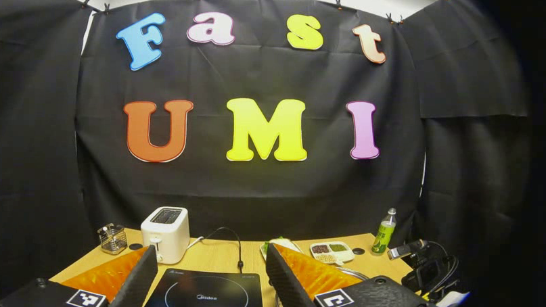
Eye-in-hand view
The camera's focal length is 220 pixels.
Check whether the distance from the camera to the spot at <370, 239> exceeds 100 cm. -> No
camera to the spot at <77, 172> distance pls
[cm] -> Approximately 64.1 cm
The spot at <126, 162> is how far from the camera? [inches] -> Approximately 29.5 in
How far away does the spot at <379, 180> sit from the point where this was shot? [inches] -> Approximately 36.7 in
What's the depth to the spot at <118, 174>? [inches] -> Approximately 29.1 in
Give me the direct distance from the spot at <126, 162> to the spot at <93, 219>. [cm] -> Approximately 37.8 cm
